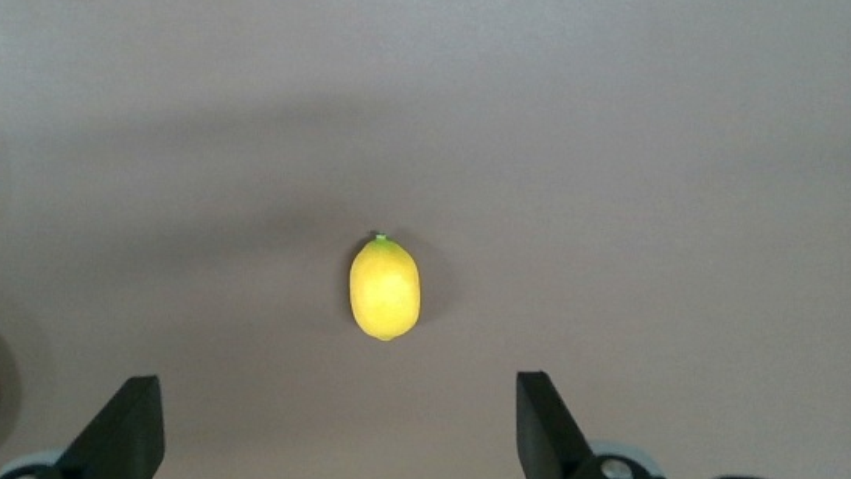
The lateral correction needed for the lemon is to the right.
